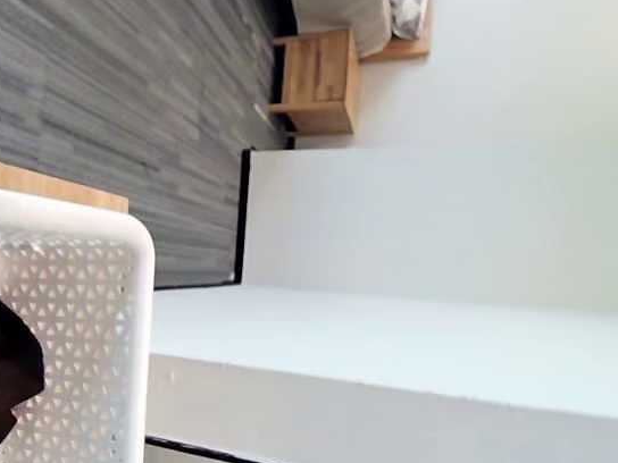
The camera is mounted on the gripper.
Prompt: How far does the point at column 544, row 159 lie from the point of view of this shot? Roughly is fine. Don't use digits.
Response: One hundred seventy-three centimetres.

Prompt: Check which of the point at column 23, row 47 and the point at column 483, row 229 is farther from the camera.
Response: The point at column 483, row 229.

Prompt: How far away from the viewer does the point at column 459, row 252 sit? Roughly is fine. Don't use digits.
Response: One hundred seventy-five centimetres.

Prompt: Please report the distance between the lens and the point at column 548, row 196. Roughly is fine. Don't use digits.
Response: One hundred seventy-one centimetres.

